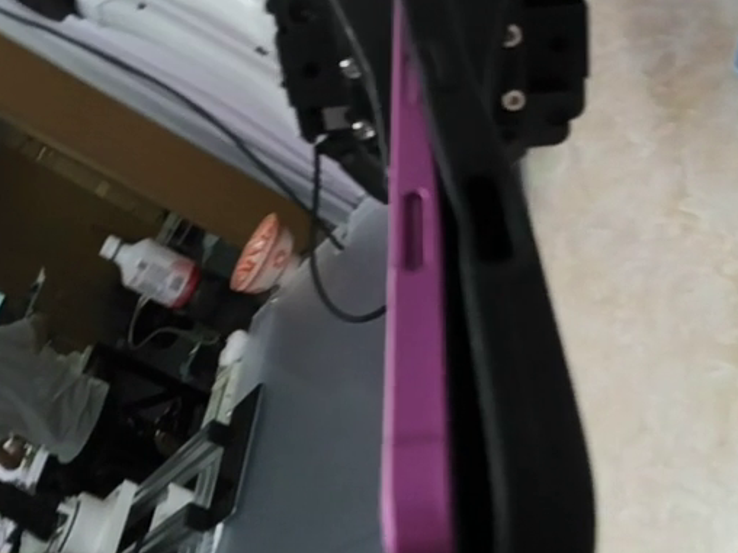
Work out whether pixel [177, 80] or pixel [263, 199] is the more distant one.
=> Pixel [263, 199].
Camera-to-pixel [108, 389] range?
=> Roughly 283 centimeters.
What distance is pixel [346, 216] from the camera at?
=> Roughly 88 centimeters.
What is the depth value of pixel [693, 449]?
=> Roughly 30 centimeters.
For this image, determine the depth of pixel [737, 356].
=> Roughly 31 centimeters.
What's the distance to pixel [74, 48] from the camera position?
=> Roughly 75 centimeters.
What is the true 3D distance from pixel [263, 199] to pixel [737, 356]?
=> Roughly 152 centimeters.
